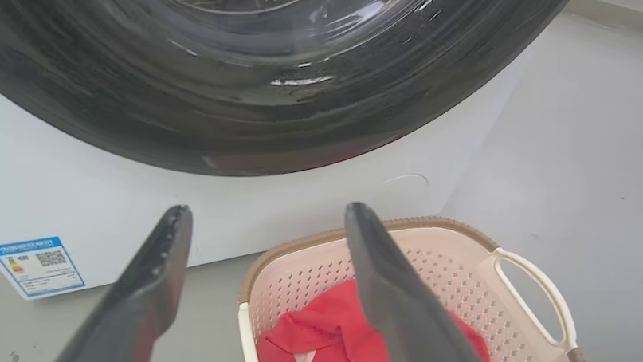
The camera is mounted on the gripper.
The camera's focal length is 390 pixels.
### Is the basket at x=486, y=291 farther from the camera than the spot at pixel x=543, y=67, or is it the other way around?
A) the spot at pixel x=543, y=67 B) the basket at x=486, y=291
A

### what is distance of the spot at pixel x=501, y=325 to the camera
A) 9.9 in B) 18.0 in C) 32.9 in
B

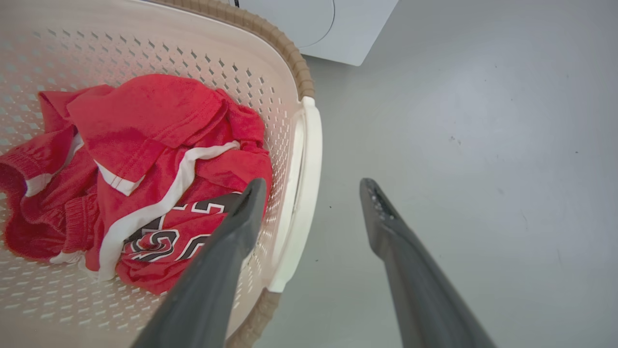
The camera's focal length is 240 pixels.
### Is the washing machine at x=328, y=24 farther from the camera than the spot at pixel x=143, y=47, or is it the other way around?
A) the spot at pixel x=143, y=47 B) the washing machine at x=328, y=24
B

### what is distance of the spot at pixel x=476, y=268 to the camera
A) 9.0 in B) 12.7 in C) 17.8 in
B

